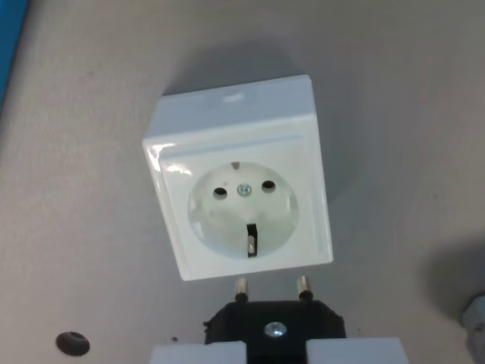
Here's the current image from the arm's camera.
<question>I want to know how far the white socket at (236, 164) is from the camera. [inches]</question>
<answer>7.2 inches</answer>
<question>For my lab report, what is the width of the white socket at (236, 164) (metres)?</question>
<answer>0.059 metres</answer>
